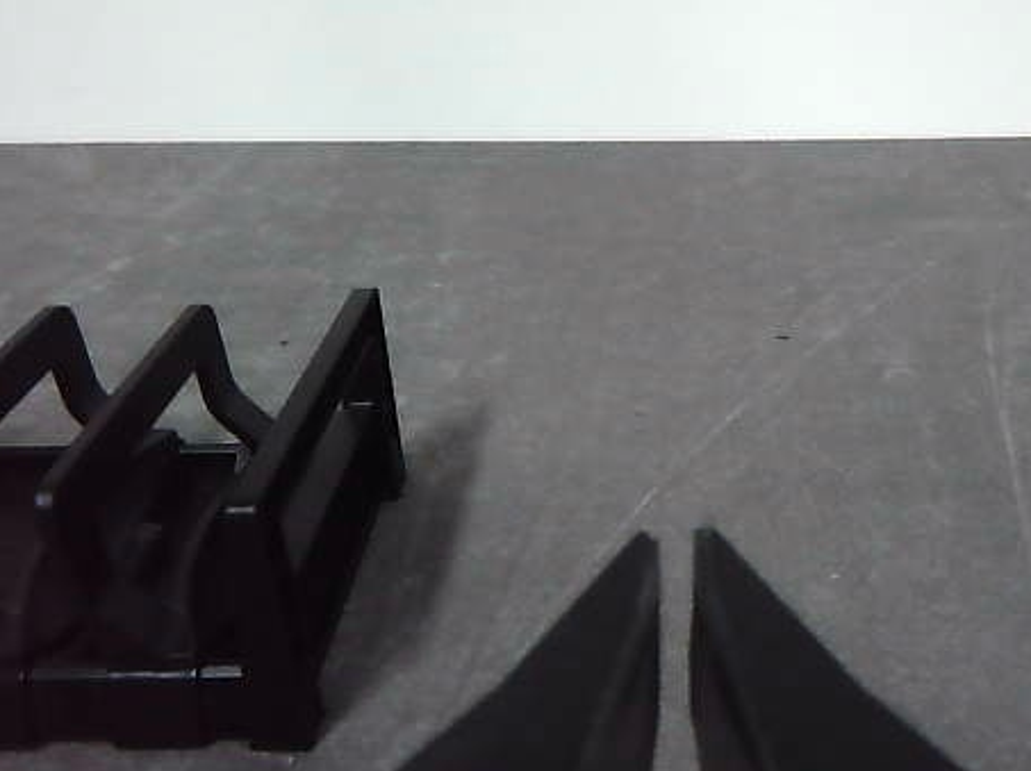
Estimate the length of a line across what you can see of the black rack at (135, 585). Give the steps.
Real size ≈ 11.5 cm
Opposite edges: (165, 335), (165, 744)
Size in the image = 744 - 335 = 409 px
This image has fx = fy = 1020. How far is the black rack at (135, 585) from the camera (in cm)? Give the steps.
Distance = focal length · real size / size in the image = 1020 · 11.5 / 409 = 28.7 cm
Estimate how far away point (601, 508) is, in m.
0.36
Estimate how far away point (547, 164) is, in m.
0.68
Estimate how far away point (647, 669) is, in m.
0.10
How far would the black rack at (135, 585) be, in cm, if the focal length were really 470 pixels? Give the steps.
Distance = focal length · real size / size in the image = 470 · 11.5 / 409 = 13.2 cm
